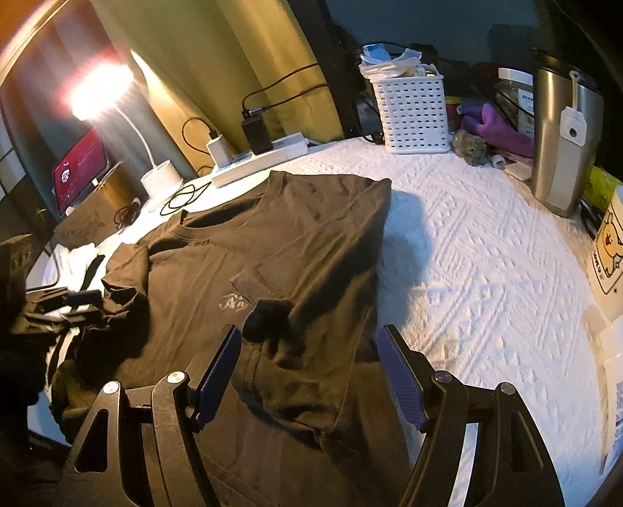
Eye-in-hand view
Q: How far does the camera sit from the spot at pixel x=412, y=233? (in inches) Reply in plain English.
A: The estimated depth of the spot at pixel x=412, y=233 from the camera is 7.9 in.
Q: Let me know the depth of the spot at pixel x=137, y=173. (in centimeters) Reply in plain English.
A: The spot at pixel x=137, y=173 has a depth from the camera of 47.8 cm.
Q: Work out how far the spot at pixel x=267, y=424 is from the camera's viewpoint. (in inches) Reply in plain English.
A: The camera sees the spot at pixel x=267, y=424 at a depth of 5.0 in.
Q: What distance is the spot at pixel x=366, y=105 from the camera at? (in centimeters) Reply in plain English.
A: The spot at pixel x=366, y=105 lies at roughly 32.9 cm from the camera.
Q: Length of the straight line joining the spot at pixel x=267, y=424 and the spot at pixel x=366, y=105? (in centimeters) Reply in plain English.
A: The distance separating the spot at pixel x=267, y=424 and the spot at pixel x=366, y=105 is roughly 43.9 cm.
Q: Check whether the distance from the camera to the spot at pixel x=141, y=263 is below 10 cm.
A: No.
